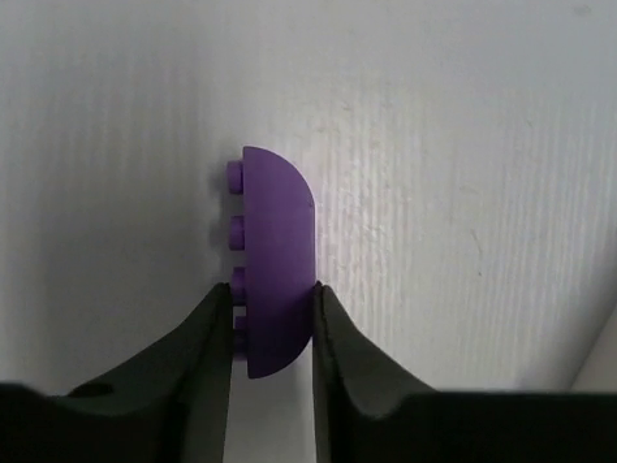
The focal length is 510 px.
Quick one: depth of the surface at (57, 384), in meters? 0.160
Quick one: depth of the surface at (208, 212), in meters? 0.164
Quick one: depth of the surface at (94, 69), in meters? 0.156
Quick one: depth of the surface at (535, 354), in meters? 0.183
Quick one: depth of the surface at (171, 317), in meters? 0.164
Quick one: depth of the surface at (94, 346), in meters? 0.161
